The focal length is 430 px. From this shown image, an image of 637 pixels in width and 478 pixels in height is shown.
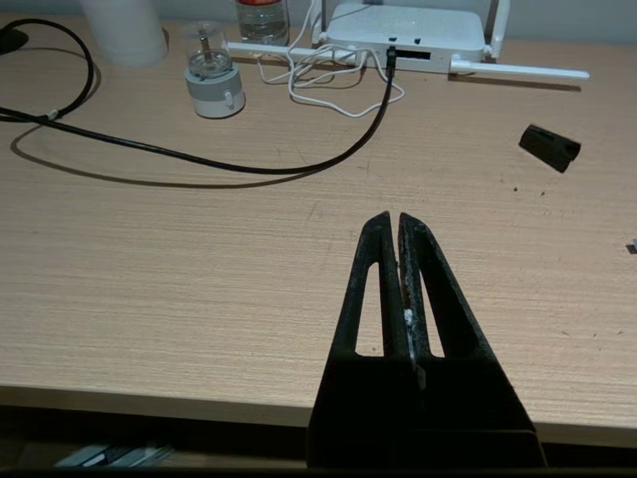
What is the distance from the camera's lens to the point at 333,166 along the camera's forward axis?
0.444 metres

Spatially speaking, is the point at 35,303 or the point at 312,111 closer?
the point at 35,303

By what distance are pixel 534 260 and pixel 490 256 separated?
0.038 m

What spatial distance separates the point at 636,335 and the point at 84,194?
0.491 metres

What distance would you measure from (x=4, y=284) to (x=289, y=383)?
24.9 cm

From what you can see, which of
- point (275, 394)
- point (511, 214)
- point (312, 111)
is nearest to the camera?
point (275, 394)

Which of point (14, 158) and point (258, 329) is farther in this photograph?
point (14, 158)

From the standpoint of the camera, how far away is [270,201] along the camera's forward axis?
1.359ft

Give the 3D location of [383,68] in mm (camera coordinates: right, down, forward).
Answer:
(86, -226, 574)

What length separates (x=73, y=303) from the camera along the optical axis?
0.352 meters

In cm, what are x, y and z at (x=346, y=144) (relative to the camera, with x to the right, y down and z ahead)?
(3.0, -10.1, 46.8)

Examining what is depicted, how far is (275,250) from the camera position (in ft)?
1.232

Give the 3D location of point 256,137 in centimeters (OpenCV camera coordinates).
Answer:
(-6.7, -11.1, 48.3)

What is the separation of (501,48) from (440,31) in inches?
3.99

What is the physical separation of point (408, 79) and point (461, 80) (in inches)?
2.66

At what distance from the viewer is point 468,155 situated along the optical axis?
17.60 inches

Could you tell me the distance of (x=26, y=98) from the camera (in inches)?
22.02

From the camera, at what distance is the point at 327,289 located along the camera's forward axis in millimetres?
345

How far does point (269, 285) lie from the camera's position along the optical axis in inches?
13.86

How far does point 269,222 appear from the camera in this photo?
1.304 feet

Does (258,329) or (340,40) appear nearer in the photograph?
(258,329)

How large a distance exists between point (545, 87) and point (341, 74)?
260 millimetres

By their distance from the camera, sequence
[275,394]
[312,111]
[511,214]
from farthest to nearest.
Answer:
[312,111] > [511,214] > [275,394]
